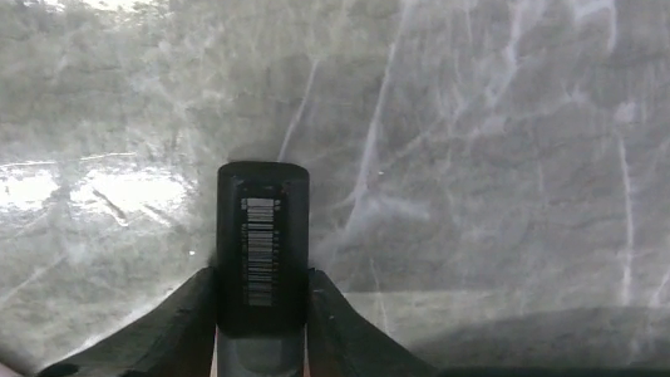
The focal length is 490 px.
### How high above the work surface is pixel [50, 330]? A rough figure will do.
It's 0 in up.

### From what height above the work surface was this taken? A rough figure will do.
It's 5 in up.

